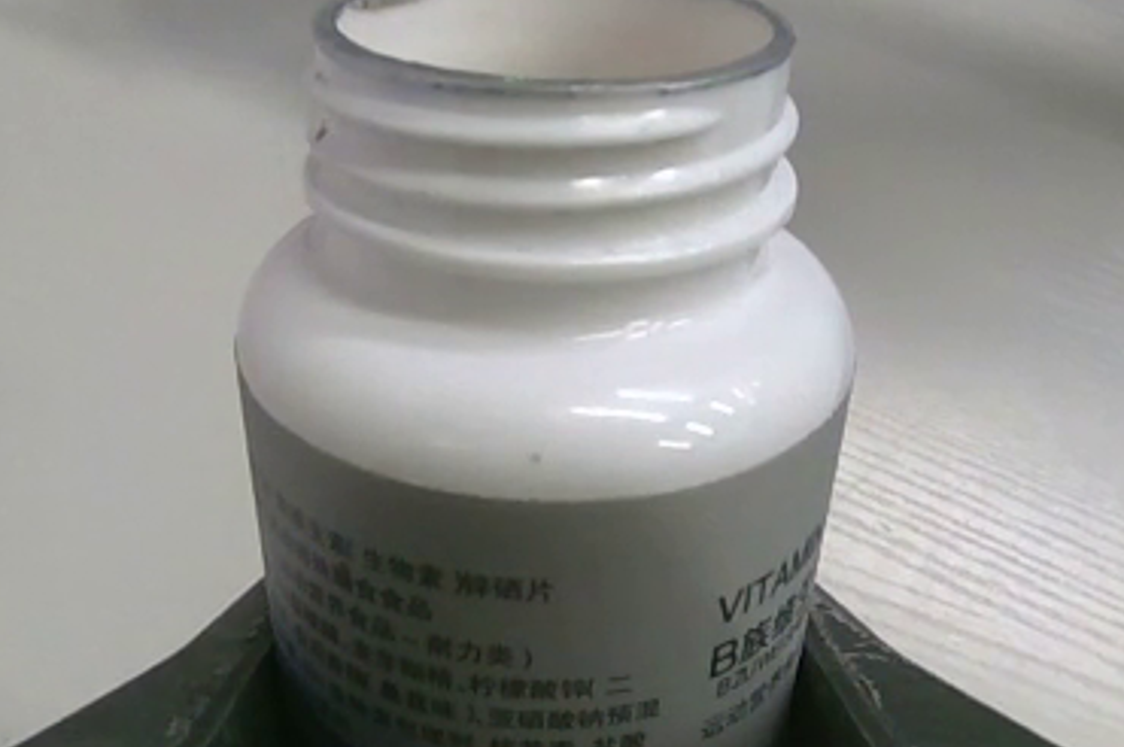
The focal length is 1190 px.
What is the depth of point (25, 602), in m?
0.408
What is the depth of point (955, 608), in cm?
39.6
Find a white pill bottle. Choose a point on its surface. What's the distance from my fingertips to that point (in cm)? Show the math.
Where the fingertips would meet: pixel (548, 585), depth ~ 14.9 cm
White pill bottle: pixel (548, 359), depth ~ 8.1 cm
Ahead = object depth - fingertip depth = 8.1 - 14.9 = -6.8 cm
Right of the fingertips ~ 0.1 cm
Down from the fingertips ~ -2.3 cm
Total distance = sqrt(ahead**2 + right**2 + down**2) = sqrt((-6.8)**2 + 0.1**2 + (-2.3)**2) = 7.2 cm
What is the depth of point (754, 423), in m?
0.084
